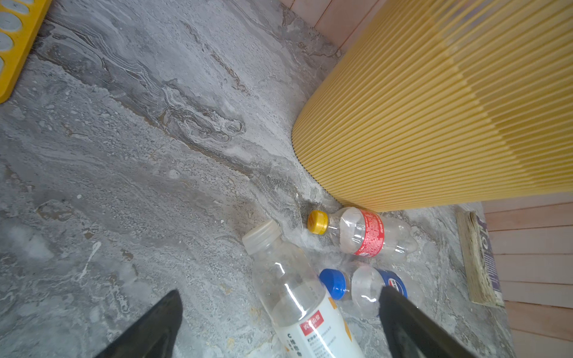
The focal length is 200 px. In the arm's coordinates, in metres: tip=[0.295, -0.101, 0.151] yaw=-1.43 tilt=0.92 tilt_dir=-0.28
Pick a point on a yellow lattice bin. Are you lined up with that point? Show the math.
Yellow lattice bin: pixel (436, 120)
Going straight down, the gripper lands at: (214, 280)
Error right in the image ≈ 0.125 m
Error up in the image ≈ 0.116 m
Image right, in the arm's axes = (cos(yaw), sin(yaw)) = (cos(-1.43), sin(-1.43)) = (0.140, -0.990)
Image up, in the arm's axes = (-sin(yaw), cos(yaw)) = (0.990, 0.140)
Move = error right · image right + error up · image up = 0.125 · (0.140, -0.990) + 0.116 · (0.990, 0.140) = (0.132, -0.108) m
New position = tip + move = (0.295, -0.101) + (0.132, -0.108) = (0.427, -0.209) m
Distance to move = √(0.132² + (-0.108)²) = 0.171 m
Lined up (within 0.02 m)? 0.171 ≥ 0.02, so no
